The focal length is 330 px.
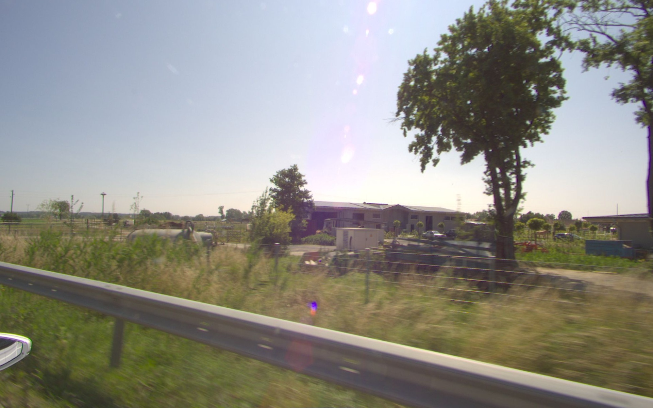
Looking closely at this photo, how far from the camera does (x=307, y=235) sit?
4276 cm

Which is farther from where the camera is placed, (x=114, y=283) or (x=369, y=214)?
(x=369, y=214)

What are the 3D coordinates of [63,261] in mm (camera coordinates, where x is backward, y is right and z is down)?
(-7325, -5790, 1078)

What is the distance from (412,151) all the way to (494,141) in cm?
657

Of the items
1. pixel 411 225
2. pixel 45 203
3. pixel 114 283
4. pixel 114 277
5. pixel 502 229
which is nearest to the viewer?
pixel 114 277

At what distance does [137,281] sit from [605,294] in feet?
50.6

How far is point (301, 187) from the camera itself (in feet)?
137

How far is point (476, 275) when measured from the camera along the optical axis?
1209 cm

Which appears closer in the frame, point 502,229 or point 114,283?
point 114,283

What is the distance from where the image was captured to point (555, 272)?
722 inches

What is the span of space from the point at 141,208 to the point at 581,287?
72.0 feet

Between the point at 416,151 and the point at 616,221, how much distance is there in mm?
15579

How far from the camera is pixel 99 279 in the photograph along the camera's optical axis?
21.6 feet

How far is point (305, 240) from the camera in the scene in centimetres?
3857

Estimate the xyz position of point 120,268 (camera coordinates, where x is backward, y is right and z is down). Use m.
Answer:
(-6.64, -4.11, 1.12)

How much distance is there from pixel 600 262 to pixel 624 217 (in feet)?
27.1

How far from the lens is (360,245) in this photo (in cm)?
2717

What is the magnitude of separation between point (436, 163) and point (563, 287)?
50.5ft

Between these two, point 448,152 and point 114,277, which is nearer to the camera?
point 114,277

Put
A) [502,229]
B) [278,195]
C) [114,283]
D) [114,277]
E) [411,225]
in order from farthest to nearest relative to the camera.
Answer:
[411,225] → [278,195] → [502,229] → [114,283] → [114,277]

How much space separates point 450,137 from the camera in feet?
89.1

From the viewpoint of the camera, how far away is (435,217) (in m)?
79.1

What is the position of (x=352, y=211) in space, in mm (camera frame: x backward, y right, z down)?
(-69608, 5320, 228)
